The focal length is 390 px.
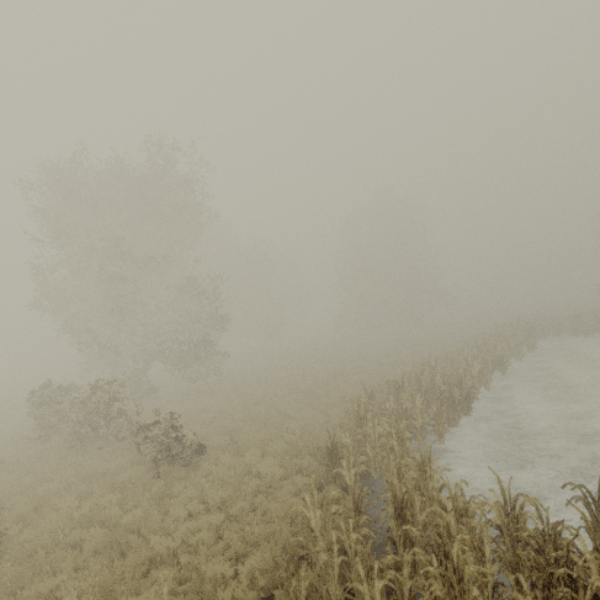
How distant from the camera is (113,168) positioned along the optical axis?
25947mm

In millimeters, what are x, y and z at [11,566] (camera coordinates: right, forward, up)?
(-6431, 8645, -5908)

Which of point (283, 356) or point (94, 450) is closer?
point (94, 450)

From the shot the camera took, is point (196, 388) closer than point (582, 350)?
Yes

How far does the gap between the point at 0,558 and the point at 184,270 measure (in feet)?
89.8

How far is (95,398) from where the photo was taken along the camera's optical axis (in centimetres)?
1587

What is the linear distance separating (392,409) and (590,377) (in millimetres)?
12780

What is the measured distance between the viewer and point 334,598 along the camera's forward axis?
6.88 meters

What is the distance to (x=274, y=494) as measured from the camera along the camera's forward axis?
10.3 metres

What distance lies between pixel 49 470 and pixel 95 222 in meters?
16.4

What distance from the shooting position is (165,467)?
12.9 meters

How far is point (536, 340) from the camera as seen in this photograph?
3169cm

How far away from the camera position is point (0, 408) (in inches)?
1066

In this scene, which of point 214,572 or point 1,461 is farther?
point 1,461

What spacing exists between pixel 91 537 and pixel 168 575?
8.43 ft

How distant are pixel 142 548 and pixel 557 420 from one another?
580 inches

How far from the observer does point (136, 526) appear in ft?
32.1

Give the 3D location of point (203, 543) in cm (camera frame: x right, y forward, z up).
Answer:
(-213, 878, -531)

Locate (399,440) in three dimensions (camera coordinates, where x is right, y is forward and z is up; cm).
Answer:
(269, 1128, -382)

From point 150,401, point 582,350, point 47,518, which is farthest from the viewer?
point 582,350

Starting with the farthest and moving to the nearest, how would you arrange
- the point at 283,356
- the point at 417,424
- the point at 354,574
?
the point at 283,356
the point at 417,424
the point at 354,574
